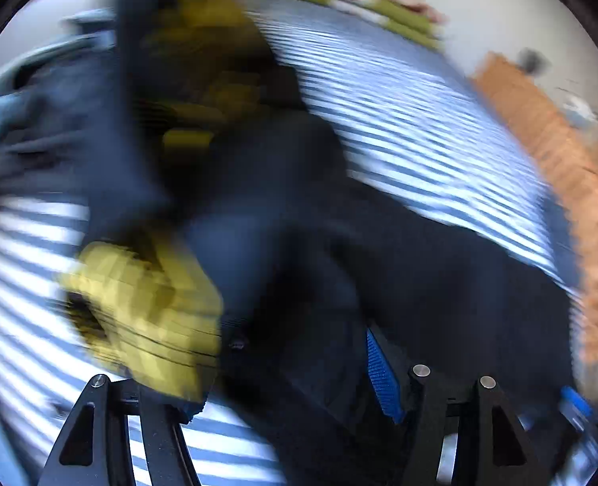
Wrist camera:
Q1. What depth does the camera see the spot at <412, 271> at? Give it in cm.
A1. about 14.0 centimeters

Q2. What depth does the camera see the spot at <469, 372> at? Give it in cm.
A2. about 11.8 centimeters

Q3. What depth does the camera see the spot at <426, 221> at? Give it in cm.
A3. about 16.1 centimeters

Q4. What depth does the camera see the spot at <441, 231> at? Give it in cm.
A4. about 16.0 centimeters

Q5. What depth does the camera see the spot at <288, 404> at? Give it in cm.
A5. about 9.8 centimeters

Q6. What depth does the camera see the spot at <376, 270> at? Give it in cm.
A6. about 13.4 centimeters

